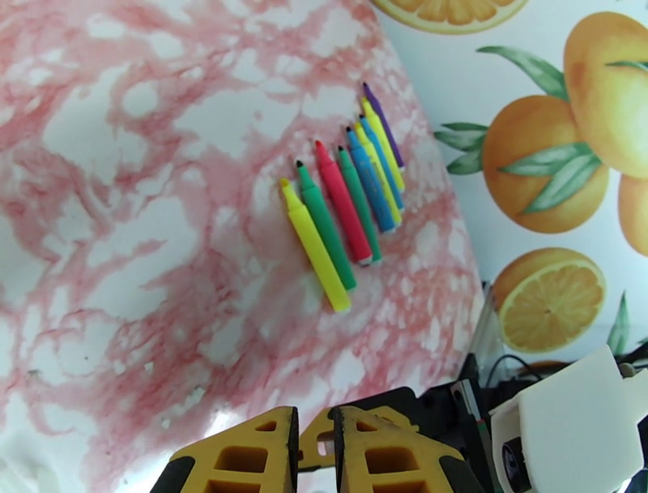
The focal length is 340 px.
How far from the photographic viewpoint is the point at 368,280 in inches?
13.46

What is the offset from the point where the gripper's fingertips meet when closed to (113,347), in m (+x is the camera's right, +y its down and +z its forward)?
(-0.115, 0.005, 0.071)

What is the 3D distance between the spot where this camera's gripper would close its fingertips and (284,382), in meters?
0.166

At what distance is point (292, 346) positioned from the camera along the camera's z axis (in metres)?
0.258

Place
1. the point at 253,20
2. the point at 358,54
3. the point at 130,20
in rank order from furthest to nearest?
1. the point at 358,54
2. the point at 253,20
3. the point at 130,20

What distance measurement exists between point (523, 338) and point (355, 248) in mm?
621

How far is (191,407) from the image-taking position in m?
0.189

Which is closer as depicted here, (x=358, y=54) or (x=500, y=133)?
(x=358, y=54)

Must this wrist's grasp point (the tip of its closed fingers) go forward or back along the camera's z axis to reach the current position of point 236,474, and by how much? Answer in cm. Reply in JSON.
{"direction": "back", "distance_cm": 3.3}

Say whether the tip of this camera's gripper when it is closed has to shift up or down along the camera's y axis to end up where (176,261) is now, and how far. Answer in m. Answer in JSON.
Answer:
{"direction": "up", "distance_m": 0.042}

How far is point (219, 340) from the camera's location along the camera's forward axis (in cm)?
21.3

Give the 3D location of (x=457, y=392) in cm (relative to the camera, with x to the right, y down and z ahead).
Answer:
(6.2, 6.2, 13.2)

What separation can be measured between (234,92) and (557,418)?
0.282 m

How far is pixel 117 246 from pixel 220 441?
0.480 feet

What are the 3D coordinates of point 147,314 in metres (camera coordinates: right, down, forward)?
(-0.098, 0.037, 0.181)

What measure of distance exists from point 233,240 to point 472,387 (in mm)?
176

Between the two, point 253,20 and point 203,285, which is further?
point 253,20

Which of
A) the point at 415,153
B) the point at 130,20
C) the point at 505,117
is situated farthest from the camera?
the point at 505,117

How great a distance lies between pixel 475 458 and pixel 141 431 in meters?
0.177

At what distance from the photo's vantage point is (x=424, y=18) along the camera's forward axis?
498 millimetres

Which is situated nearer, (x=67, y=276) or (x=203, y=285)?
(x=67, y=276)

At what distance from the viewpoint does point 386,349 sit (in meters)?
0.349

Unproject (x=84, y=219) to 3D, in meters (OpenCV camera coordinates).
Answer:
(-0.130, -0.018, 0.158)

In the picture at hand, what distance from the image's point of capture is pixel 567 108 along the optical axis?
43.0 cm

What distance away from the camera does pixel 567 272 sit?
56.1cm

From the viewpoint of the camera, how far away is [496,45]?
0.453 metres

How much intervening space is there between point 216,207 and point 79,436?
175 millimetres
